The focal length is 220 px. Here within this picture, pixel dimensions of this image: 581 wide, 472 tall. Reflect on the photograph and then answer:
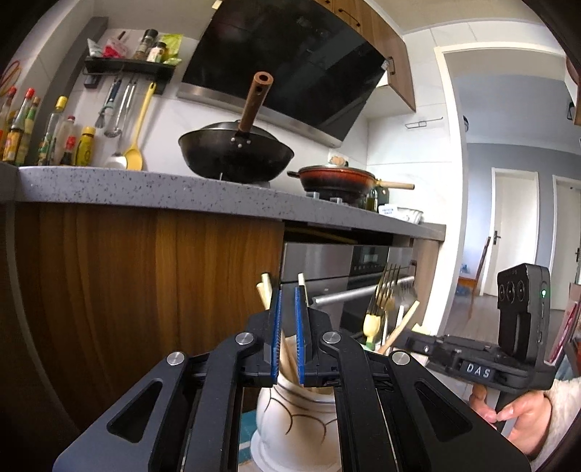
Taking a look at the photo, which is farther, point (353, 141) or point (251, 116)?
point (353, 141)

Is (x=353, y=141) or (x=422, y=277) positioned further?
(x=353, y=141)

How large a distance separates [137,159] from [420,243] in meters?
1.14

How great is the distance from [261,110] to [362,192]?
557mm

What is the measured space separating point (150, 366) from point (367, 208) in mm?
1134

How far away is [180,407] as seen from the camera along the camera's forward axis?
0.155ft

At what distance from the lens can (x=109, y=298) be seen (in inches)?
8.98

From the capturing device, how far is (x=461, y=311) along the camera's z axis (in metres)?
1.95

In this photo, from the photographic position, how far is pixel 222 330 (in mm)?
345

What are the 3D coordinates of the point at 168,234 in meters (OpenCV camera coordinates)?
(-0.167, -0.007, 0.275)

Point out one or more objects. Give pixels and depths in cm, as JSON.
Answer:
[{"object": "red pot", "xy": [336, 180], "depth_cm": 78.0}, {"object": "white ceramic holder", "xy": [294, 410], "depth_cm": 11.3}, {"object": "black wok", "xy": [236, 153], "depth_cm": 50.8}, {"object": "grey speckled countertop", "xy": [145, 185], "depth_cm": 22.4}]

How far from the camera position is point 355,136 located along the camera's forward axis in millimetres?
1329

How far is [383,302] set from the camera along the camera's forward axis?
0.826ft

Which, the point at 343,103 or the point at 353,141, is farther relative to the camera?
the point at 353,141

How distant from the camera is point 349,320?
22.31 inches

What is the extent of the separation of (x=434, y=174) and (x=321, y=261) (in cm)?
103.6

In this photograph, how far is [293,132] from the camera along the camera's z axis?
3.416ft

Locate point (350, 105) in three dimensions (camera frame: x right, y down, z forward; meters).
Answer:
(0.313, -0.705, 0.997)
